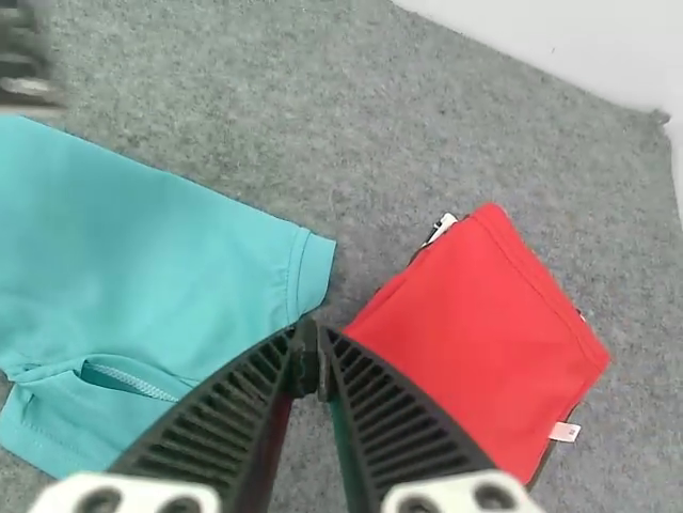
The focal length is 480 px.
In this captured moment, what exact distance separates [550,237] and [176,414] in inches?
17.21

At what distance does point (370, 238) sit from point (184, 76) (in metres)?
0.194

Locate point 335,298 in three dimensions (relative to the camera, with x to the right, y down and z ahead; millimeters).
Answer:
(-12, 31, 360)

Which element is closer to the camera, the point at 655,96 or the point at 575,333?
the point at 575,333

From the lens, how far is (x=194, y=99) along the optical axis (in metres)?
0.374

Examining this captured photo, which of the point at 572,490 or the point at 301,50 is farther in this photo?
the point at 301,50

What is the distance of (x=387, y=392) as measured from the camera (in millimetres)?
103

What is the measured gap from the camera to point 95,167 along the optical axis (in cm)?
32.7

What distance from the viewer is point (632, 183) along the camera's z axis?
54.1 centimetres

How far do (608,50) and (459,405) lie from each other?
0.439 meters

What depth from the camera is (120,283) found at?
1.011 feet

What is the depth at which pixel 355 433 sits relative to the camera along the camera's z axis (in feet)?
0.302

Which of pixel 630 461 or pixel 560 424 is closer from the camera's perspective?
pixel 560 424

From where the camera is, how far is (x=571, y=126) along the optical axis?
0.537 m

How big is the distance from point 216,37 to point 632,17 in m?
0.409

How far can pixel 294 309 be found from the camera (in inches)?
13.21

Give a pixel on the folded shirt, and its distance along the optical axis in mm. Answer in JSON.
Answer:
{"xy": [480, 322], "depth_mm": 329}

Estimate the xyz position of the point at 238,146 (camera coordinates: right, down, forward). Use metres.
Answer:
(-0.088, -0.086, 0.374)
